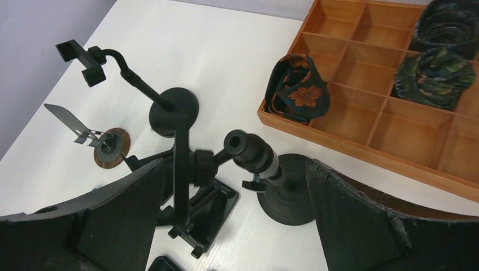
Along the approach direction, how far is the wooden tray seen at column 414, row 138 past the fingertips (m)? Round it.
=> About 0.14 m
Can you see if the wooden tray is left of the fingertips? Return a boolean.
=> False
